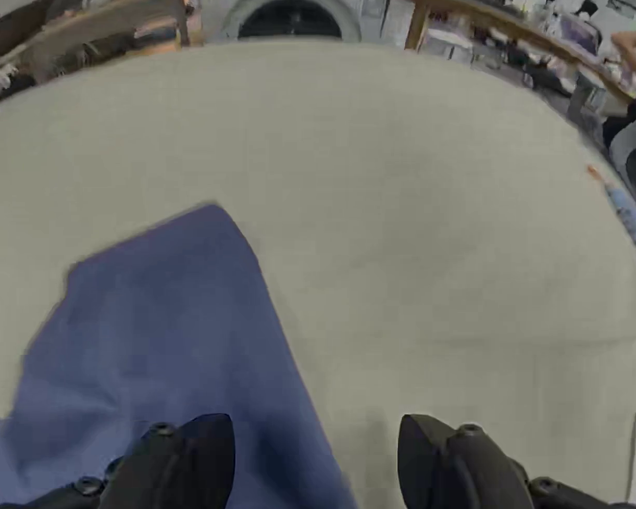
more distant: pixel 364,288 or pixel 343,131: pixel 343,131
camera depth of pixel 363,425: 12.0 cm
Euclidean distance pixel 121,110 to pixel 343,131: 30.5 cm
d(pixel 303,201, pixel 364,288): 7.9 cm
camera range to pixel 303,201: 20.8 cm
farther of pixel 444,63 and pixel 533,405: pixel 444,63
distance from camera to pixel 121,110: 32.1 cm
